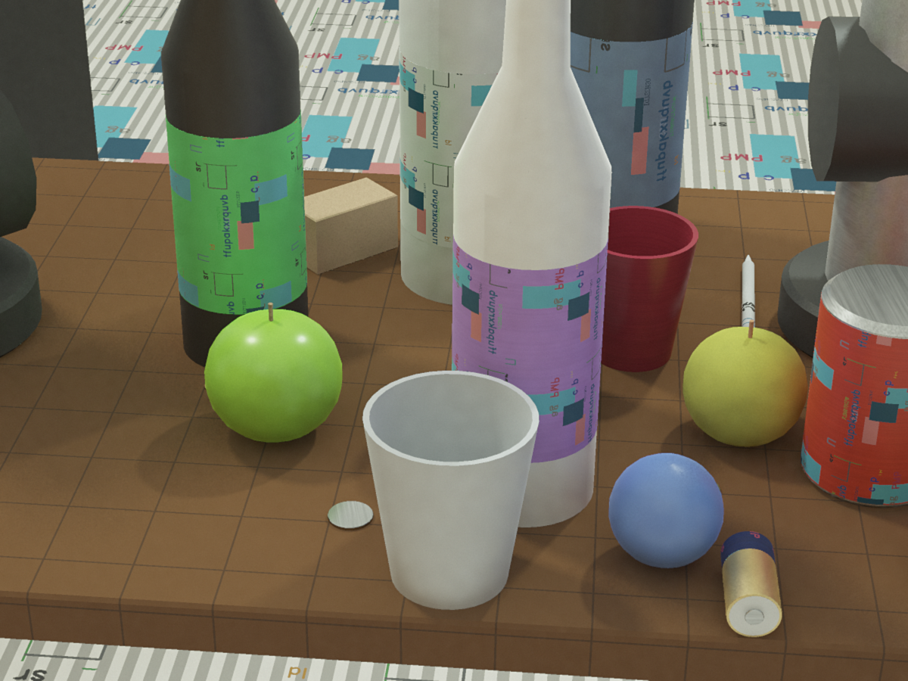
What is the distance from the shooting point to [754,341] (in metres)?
0.97

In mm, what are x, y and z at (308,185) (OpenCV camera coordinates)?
(-104, -111, 1282)

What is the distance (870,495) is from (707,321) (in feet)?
0.69

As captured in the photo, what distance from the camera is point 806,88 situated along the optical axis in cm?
332.2

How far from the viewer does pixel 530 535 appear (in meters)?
0.92

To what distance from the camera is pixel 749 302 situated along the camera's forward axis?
1.12 metres

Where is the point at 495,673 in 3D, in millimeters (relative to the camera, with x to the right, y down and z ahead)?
(44, 353, 1903)

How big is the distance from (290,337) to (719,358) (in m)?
0.23

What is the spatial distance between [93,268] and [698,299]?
0.39 meters

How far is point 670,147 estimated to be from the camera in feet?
3.77

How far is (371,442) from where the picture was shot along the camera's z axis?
834 millimetres

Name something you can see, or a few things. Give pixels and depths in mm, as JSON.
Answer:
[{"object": "box", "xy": [349, 224], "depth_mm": 1163}, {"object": "cup", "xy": [450, 502], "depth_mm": 826}]

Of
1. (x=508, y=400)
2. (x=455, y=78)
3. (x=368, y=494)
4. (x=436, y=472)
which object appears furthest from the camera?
(x=455, y=78)

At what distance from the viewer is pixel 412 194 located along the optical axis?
1112mm

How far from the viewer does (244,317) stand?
98.1cm

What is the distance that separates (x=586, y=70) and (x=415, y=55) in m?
0.12

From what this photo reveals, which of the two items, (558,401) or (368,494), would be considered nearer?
(558,401)

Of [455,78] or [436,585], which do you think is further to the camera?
[455,78]
